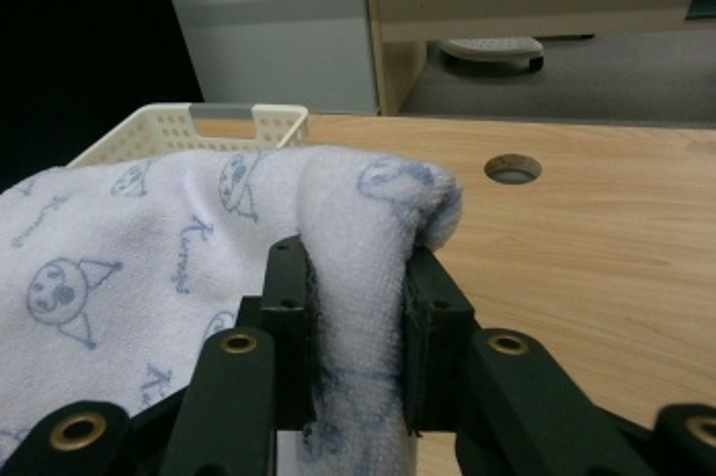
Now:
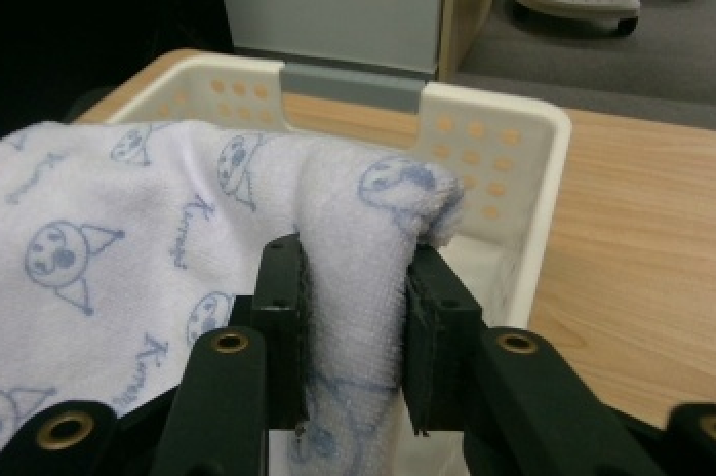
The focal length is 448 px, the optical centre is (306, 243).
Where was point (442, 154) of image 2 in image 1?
[269, 137]
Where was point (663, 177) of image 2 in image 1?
[407, 143]
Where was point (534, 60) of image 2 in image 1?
[463, 97]
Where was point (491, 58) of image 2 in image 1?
[427, 99]
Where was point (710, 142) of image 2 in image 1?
[438, 124]
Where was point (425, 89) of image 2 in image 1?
[253, 105]
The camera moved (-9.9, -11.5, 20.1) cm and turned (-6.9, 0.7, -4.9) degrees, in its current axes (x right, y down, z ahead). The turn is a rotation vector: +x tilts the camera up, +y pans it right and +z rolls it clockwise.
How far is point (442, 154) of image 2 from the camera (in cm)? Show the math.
In image 1: (269, 137)
Lens distortion: small
Corrected for the turn = (269, 137) rotated by (6.9, -0.7, 4.9) degrees = (274, 75)
Shift in x = 274 - 442 = -168 px
Pixels from centre = 274 - 306 = -32 px
Depth = (focal length * move right - pixels from centre * move ahead) / shift = (448 * (-9.9) - (-32) * 20.1) / (-168) = (-4435.2 - (-643.2)) / (-168) = -3792 / (-168) = 22.6 cm
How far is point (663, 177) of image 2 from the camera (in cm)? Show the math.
In image 1: (407, 143)
Lens distortion: small
Corrected for the turn = (407, 143) rotated by (6.9, -0.7, 4.9) degrees = (415, 94)
Shift in x = 415 - 663 = -248 px
Pixels from centre = 415 - 306 = 109 px
Depth = (focal length * move right - pixels from centre * move ahead) / shift = (448 * (-9.9) - 109 * 20.1) / (-248) = (-4435.2 - 2190.9) / (-248) = -6626.1 / (-248) = 26.7 cm
